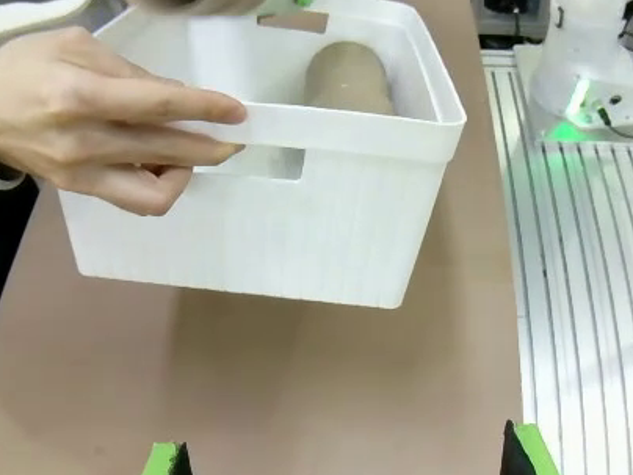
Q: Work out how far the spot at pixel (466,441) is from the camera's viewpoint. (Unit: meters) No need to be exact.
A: 0.49 m
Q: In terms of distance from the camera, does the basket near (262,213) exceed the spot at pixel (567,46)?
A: nope
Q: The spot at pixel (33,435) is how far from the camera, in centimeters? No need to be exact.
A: 53 cm
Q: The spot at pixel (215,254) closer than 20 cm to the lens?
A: nope
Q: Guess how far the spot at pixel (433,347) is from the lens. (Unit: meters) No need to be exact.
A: 0.54 m
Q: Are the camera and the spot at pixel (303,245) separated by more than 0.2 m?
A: yep
